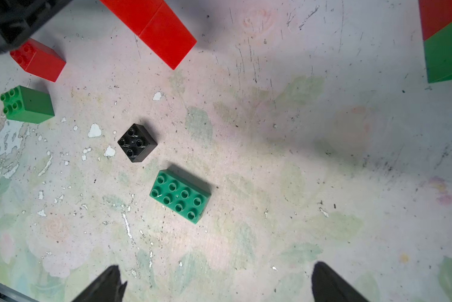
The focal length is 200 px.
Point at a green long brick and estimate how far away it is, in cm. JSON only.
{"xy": [26, 103], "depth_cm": 26.4}
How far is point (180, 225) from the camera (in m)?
0.25
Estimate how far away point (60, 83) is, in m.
0.29
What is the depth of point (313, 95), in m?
0.22
